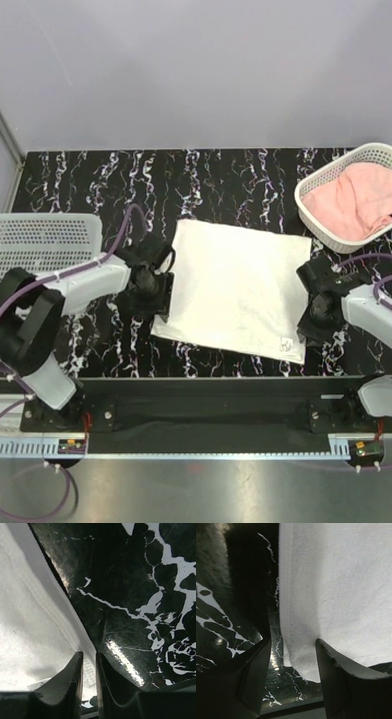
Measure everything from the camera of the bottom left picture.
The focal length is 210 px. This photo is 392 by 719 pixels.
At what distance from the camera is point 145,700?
0.109 ft

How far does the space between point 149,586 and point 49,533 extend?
0.06m

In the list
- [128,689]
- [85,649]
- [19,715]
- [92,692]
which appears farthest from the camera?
[92,692]

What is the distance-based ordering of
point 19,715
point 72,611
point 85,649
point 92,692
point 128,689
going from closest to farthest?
1. point 19,715
2. point 128,689
3. point 72,611
4. point 85,649
5. point 92,692

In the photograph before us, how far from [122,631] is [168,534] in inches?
2.65

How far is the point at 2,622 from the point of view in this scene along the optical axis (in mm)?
143

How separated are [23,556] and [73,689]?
7.7 centimetres

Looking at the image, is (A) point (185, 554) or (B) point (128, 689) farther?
(A) point (185, 554)

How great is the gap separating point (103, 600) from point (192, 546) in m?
0.06

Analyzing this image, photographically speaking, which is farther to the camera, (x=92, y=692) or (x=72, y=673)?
(x=92, y=692)

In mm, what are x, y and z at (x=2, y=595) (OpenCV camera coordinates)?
(-61, -16, 129)

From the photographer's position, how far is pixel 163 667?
16.8 centimetres

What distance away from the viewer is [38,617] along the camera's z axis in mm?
140

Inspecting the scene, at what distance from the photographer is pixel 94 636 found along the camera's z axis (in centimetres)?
15.0

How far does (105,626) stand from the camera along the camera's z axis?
0.14 metres

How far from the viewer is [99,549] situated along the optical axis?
11.2 cm

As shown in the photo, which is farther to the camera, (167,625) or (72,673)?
(167,625)

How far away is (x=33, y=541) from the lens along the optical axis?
110 millimetres

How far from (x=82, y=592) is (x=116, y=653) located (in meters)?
0.06

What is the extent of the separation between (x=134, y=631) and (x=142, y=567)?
0.154ft

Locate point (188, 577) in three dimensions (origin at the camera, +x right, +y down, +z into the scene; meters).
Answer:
(0.051, -0.025, 0.120)

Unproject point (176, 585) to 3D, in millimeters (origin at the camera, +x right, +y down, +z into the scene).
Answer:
(46, -21, 124)

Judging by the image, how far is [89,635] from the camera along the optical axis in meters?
0.15
